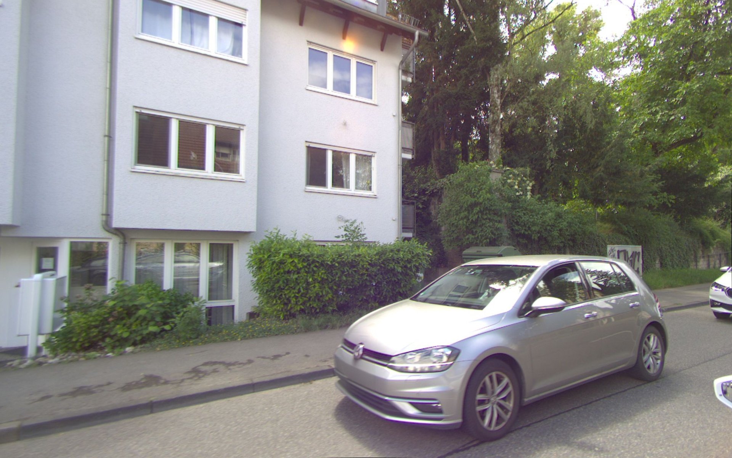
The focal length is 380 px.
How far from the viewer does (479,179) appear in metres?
11.3

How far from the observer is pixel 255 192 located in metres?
9.25

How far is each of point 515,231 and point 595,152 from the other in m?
4.61

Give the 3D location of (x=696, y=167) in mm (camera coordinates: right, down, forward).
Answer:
(16556, -3106, 18955)

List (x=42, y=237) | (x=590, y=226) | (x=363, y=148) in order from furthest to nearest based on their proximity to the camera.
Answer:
(x=590, y=226)
(x=363, y=148)
(x=42, y=237)

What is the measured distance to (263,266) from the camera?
696 cm

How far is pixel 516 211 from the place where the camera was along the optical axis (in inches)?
469

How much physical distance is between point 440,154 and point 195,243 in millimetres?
11341

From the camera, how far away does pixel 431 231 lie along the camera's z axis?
574 inches

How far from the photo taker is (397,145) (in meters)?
11.3

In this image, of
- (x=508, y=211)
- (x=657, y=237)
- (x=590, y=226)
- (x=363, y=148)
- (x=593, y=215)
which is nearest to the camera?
(x=363, y=148)

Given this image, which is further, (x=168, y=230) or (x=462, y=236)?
(x=462, y=236)

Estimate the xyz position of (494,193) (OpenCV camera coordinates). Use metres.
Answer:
(3.78, -1.10, 11.26)

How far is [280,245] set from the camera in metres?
7.19

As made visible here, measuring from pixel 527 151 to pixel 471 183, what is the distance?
18.2ft

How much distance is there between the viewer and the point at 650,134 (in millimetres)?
14674

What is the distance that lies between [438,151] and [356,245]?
1018 cm

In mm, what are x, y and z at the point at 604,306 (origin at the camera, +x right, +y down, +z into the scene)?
(2478, 750, 3943)

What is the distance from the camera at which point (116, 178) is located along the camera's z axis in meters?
7.43

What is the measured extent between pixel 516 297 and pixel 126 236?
7.85 m

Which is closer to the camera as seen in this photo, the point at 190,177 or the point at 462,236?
the point at 190,177

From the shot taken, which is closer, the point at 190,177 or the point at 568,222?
the point at 190,177

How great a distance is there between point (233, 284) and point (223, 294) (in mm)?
485
